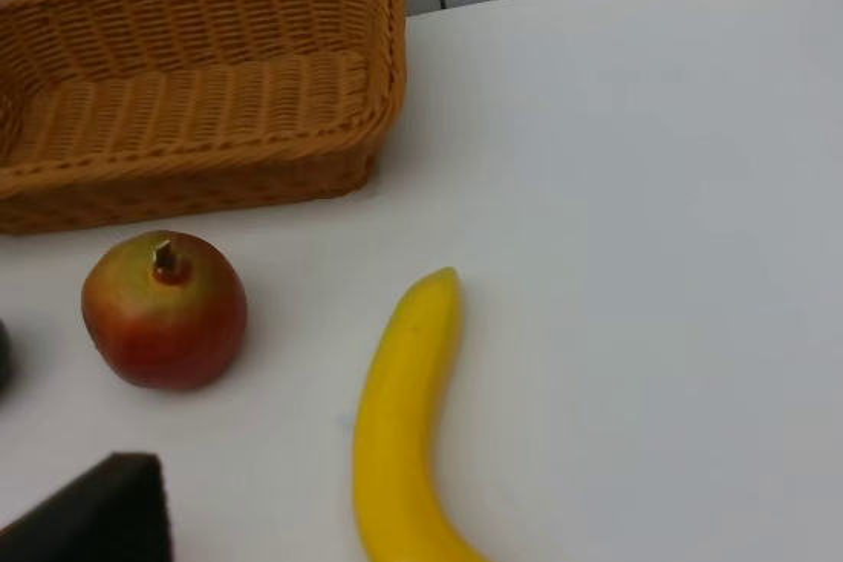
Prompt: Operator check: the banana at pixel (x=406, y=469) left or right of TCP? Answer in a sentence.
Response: To bring the tool in line with the banana at pixel (x=406, y=469), nudge it left.

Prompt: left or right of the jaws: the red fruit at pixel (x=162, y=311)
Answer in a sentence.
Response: In this image, the red fruit at pixel (x=162, y=311) sits on the gripper's left.

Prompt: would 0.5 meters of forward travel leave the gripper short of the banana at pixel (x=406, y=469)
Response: no

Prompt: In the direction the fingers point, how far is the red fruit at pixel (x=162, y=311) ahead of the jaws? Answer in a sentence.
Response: Only counting the approach direction, the red fruit at pixel (x=162, y=311) is forward of the fingertip plane by 27.3 centimeters.

